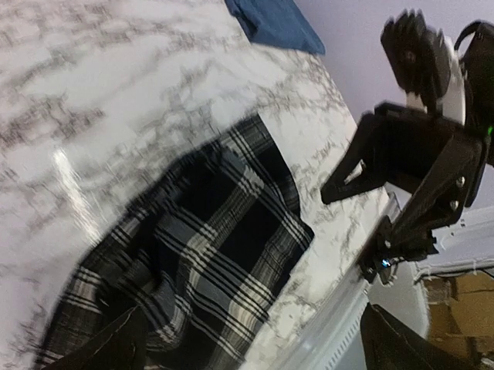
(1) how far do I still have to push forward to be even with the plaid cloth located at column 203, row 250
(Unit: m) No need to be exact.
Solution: 0.11 metres
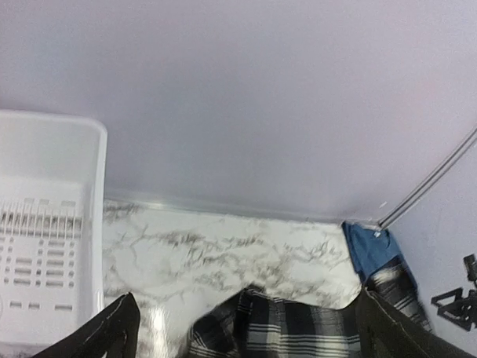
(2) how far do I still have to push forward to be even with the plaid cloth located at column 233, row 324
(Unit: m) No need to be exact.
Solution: 0.19 metres
